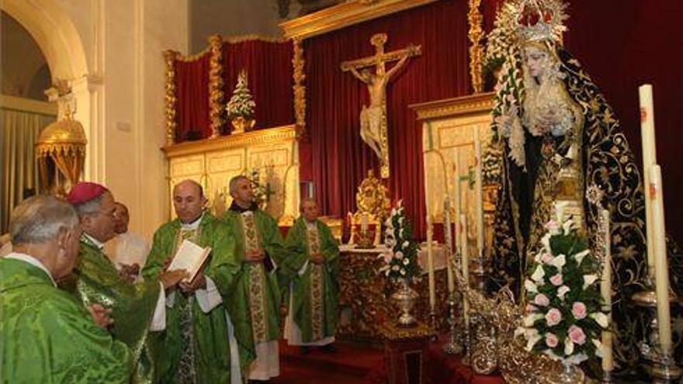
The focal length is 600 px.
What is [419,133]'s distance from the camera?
8812mm

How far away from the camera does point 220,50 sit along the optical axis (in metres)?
11.3

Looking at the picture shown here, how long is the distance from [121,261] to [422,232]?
4.26m

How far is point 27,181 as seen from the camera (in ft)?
43.8

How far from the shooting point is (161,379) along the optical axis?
435 cm

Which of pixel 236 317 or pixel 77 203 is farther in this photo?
pixel 236 317

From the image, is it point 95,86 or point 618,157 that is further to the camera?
point 95,86

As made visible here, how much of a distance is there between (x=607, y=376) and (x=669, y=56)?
125 inches

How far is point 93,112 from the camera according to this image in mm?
10914

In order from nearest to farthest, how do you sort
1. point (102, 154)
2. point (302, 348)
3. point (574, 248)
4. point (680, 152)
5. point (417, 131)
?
point (574, 248), point (680, 152), point (302, 348), point (417, 131), point (102, 154)

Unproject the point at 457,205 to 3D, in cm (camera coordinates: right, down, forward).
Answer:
(74, 8, 380)

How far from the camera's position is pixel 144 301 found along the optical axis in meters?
3.37

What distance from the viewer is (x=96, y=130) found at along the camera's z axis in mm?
10898

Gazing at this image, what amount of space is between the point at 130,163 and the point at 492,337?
959cm

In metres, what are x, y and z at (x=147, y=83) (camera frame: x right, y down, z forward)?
(-3.80, -2.13, 11.72)

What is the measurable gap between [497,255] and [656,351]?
1.64m

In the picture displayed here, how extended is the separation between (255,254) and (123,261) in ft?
4.27

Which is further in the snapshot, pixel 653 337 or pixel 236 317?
pixel 236 317

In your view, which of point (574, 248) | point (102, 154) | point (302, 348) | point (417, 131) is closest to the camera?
point (574, 248)

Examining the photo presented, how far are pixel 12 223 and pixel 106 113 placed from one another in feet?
30.7

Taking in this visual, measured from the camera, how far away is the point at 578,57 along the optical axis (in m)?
5.16

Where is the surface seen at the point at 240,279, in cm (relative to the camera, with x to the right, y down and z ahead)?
(-87, 76, 519)

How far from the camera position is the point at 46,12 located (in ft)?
34.3
